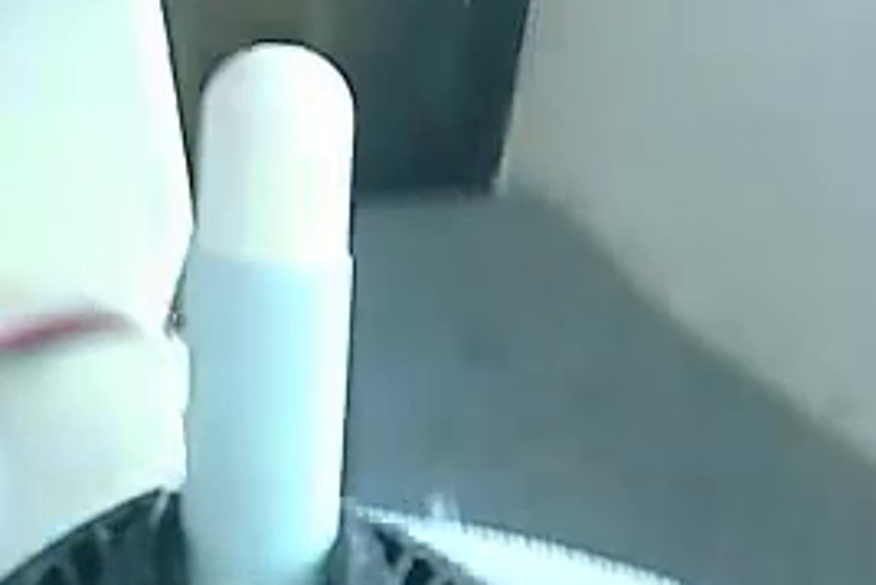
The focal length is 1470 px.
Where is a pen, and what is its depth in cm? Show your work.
Pixel: (266, 364)
Edges: (186, 542), (333, 545)
Size in pixels = sqrt((333 - 186)^2 + (545 - 542)^2) = 147 px
Actual size: about 1.2 cm
Distance = focal length * actual size / size in pixels = 1470 * 1.2 / 147 = 12.0 cm
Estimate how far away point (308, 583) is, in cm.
11.9
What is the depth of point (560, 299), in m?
0.71
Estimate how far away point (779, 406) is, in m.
0.65
